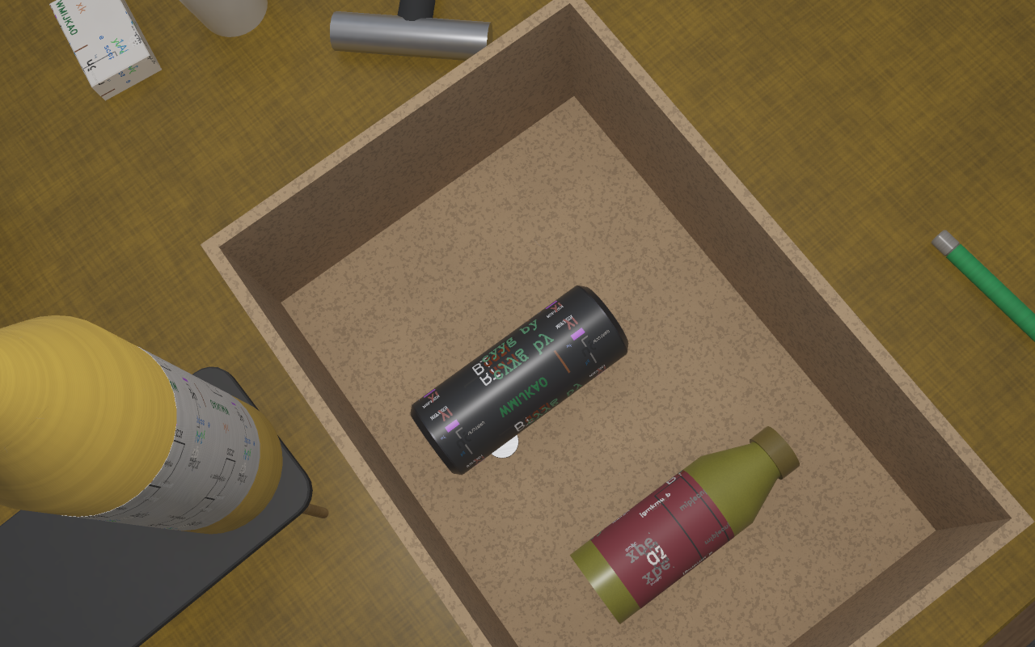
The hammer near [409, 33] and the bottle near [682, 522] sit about 15 inches from each other.
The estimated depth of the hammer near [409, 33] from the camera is 28 inches.
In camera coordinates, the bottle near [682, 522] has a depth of 23 inches.
